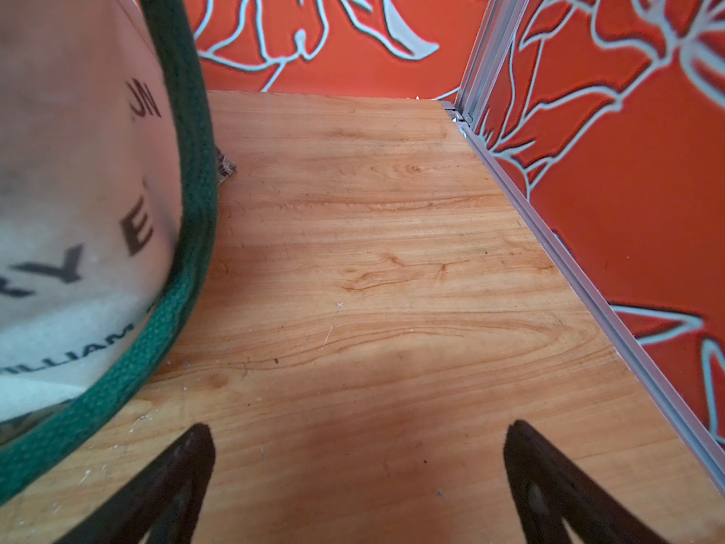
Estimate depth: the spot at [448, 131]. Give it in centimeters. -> about 37.4 cm
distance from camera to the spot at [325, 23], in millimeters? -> about 382 mm
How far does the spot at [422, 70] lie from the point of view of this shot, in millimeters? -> about 441 mm
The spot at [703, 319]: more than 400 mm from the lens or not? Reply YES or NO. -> NO
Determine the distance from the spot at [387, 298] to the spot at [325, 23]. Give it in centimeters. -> about 36.1 cm
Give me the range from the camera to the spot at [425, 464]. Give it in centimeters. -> about 15.6 cm
